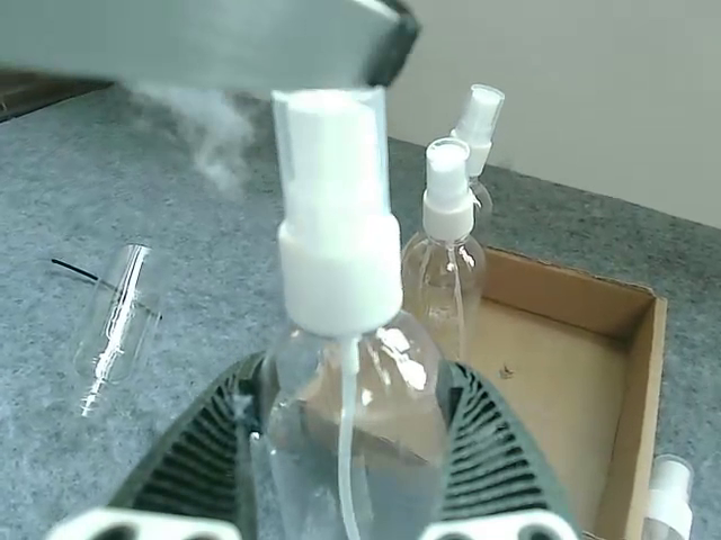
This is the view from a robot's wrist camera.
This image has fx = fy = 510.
Q: Order the spot at (463,280) and the spray bottle near (372,443) by distance to the camera: which is closest?
A: the spray bottle near (372,443)
Q: Compare the depth of the spot at (83,124) and the spot at (175,478). Which is farther?
A: the spot at (83,124)
Q: Taking the spot at (694,383) as the closer one, how much farther is the spot at (633,79)? Round it.
A: roughly 9 centimeters
Q: Camera distance of the spot at (293,411)? Round it.
A: roughly 11 centimeters
